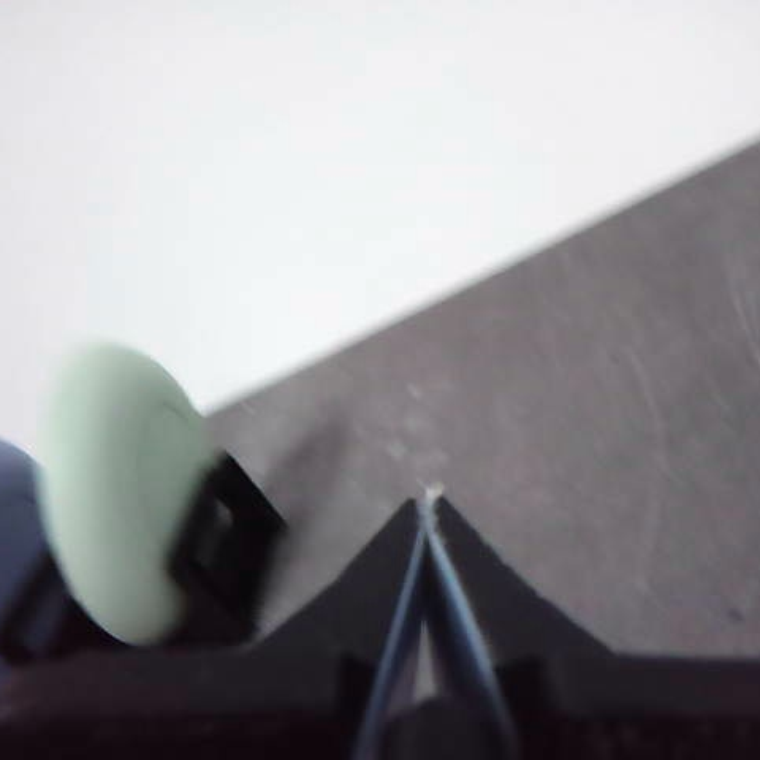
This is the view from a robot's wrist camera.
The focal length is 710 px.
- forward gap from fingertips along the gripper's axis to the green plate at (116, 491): 245 mm
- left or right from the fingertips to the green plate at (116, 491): left
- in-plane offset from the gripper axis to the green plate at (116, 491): 179 mm left and 137 mm down
